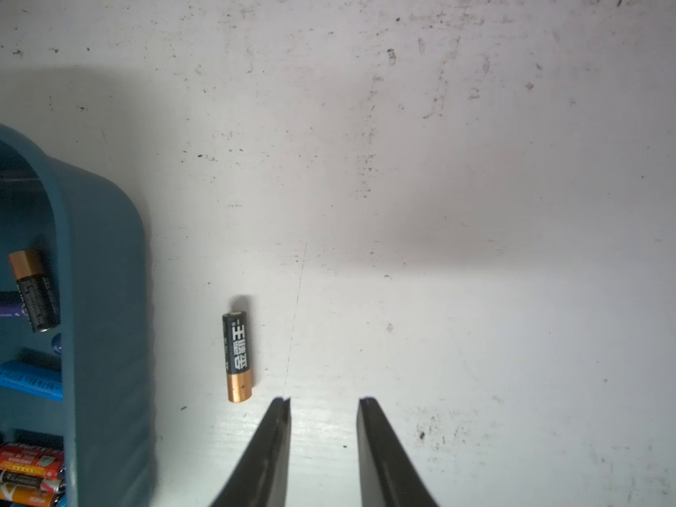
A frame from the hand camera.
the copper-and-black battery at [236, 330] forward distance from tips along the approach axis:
3 inches
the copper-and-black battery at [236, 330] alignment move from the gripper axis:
2 inches left and 1 inch down
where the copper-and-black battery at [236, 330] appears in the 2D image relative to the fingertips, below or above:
above
